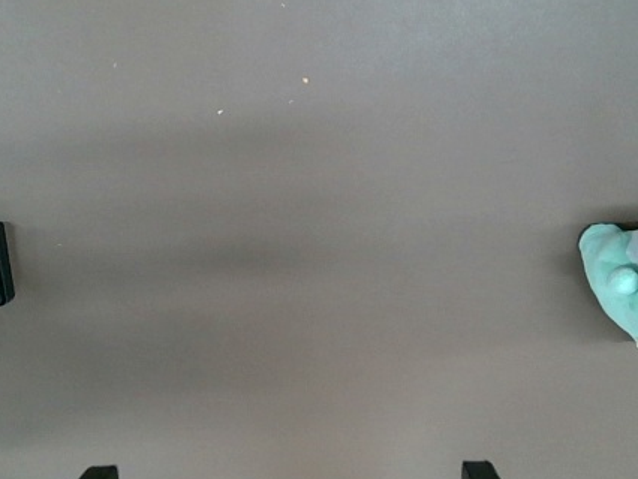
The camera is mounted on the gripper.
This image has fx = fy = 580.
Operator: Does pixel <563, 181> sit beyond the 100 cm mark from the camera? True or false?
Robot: False
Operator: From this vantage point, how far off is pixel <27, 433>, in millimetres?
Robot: 632 mm
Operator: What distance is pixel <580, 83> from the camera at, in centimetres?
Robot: 49.4 cm
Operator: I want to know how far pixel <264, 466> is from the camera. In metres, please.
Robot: 0.629 m
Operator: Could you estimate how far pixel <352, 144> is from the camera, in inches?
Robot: 20.5 in
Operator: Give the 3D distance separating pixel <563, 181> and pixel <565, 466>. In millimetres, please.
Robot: 315 mm
